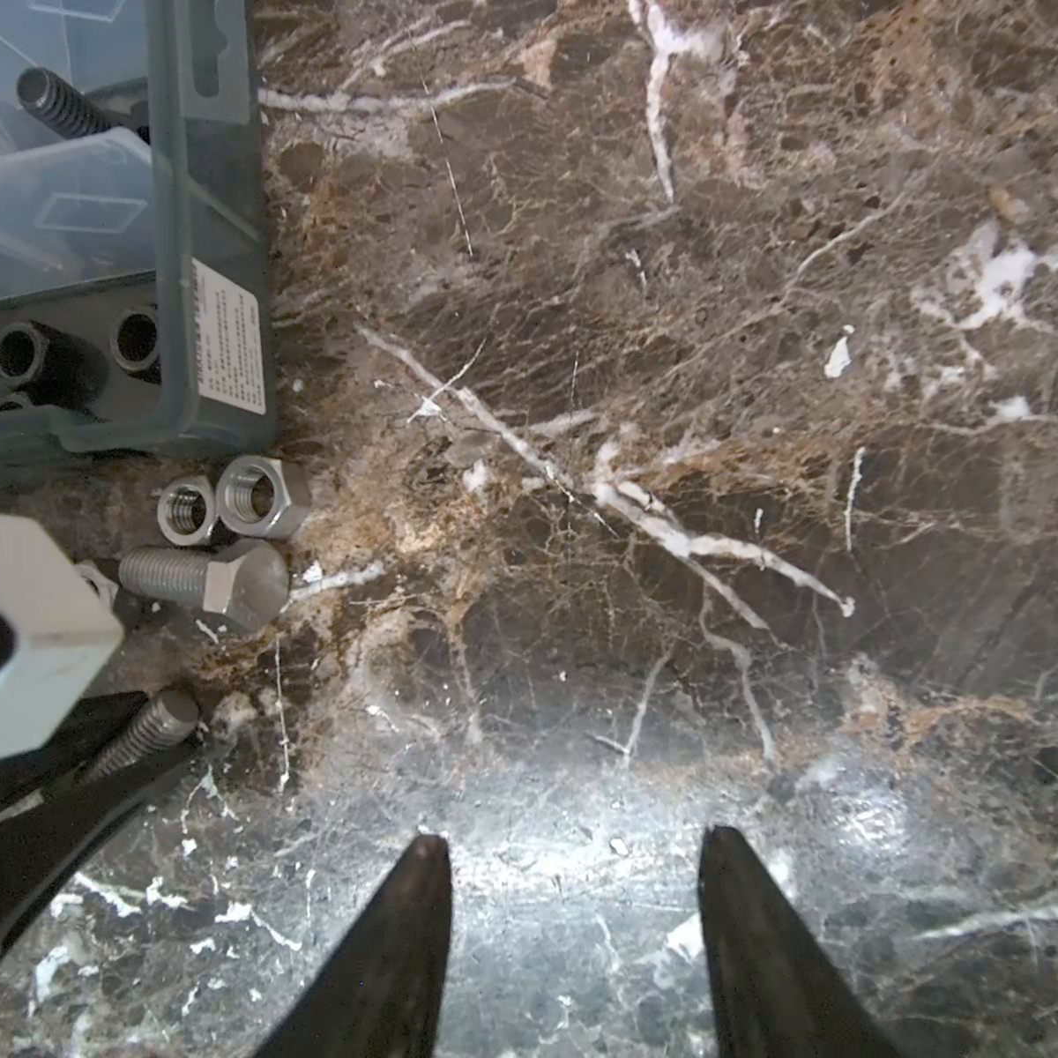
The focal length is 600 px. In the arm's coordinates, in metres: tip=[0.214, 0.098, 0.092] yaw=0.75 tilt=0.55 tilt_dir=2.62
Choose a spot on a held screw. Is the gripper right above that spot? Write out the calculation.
Held screw: pixel (145, 733)
Spot straight below the gripper: (623, 722)
Gap right in the image ≈ -0.146 m
Gap up in the image ≈ -0.004 m
Image right, in the arm's axes = (cos(yaw), sin(yaw)) = (cos(0.75), sin(0.75)) = (0.732, 0.682)
Image up, in the arm's axes = (-sin(yaw), cos(yaw)) = (-0.682, 0.732)
Move = gap right × image right + gap up × image up = -0.146 × (0.732, 0.682) + (-0.004) × (-0.682, 0.732) = (-0.104, -0.103) m
Goal = tip + move = (0.214, 0.098) + (-0.104, -0.103) = (0.110, -0.005) m
Distance to move = √((-0.104)² + (-0.103)²) = 0.146 m
Lined up (within 0.02 m)? 0.146 ≥ 0.02, so no
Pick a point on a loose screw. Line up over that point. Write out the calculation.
Loose screw: pixel (209, 578)
Spot straight below the gripper: (623, 722)
Gap right in the image ≈ -0.117 m
Gap up in the image ≈ 0.041 m
Image right, in the arm's axes = (cos(yaw), sin(yaw)) = (cos(0.75), sin(0.75)) = (0.732, 0.682)
Image up, in the arm's axes = (-sin(yaw), cos(yaw)) = (-0.682, 0.732)
Move = gap right × image right + gap up × image up = -0.117 × (0.732, 0.682) + 0.041 × (-0.682, 0.732) = (-0.114, -0.050) m
Goal = tip + move = (0.214, 0.098) + (-0.114, -0.050) = (0.100, 0.048) m
Distance to move = √((-0.114)² + (-0.050)²) = 0.124 m
Lined up before moving (within 0.02 m)? 0.124 ≥ 0.02, so no
